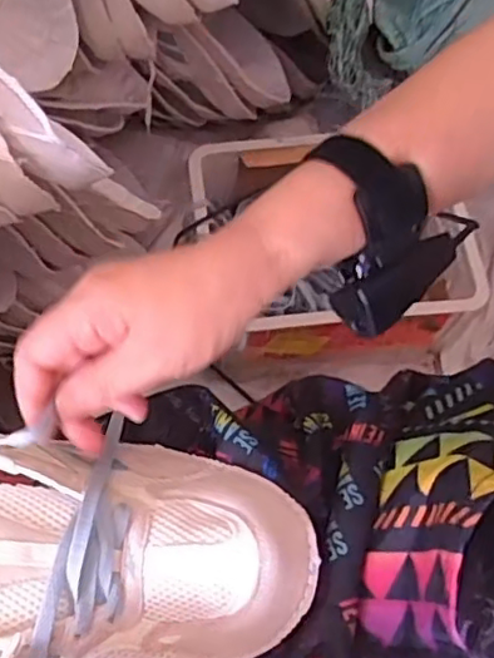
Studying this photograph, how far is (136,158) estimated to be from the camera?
0.978 meters

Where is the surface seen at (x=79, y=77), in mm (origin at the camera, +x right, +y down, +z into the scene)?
(-193, -289, 790)

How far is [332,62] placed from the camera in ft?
2.717

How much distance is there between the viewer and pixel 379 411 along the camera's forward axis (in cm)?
40.7

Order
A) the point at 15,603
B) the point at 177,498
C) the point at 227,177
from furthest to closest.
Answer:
the point at 227,177 → the point at 177,498 → the point at 15,603

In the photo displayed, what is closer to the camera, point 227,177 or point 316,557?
point 316,557

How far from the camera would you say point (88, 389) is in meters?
0.339

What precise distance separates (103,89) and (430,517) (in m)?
0.653

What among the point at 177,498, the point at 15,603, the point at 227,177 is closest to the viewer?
the point at 15,603

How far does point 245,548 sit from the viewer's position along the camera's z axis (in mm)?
329

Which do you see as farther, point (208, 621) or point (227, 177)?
point (227, 177)

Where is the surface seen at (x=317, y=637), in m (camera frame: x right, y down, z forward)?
(0.032, 0.145, 0.334)

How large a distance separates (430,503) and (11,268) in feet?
1.654

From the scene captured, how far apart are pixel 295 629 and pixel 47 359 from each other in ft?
0.576

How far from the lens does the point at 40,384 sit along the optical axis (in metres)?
0.337

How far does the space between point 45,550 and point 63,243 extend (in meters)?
0.403

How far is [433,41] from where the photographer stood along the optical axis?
0.803m

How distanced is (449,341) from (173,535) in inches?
25.27

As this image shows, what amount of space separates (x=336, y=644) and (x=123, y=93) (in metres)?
0.679

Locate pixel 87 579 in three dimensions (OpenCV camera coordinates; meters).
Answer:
(-0.076, 0.119, 0.327)

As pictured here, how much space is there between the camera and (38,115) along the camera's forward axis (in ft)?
1.530

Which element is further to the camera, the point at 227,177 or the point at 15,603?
the point at 227,177

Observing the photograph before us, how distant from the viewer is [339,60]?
2.685ft
